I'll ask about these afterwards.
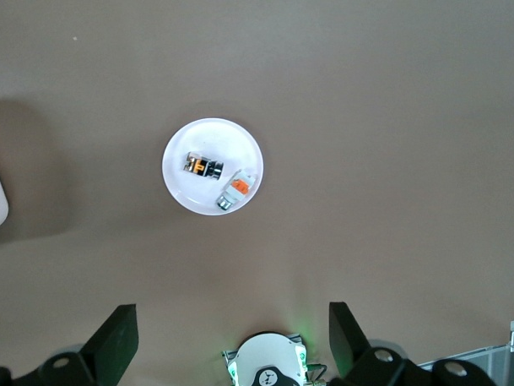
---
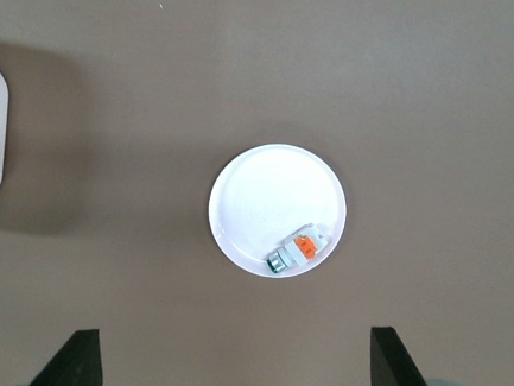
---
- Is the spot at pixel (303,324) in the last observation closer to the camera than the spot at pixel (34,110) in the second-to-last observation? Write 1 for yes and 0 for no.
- 0
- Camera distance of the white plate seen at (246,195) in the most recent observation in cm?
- 62.6 centimeters
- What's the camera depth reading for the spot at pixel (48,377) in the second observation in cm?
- 12.3 centimeters
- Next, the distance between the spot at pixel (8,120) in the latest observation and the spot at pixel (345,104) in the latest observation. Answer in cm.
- 45.8 centimeters
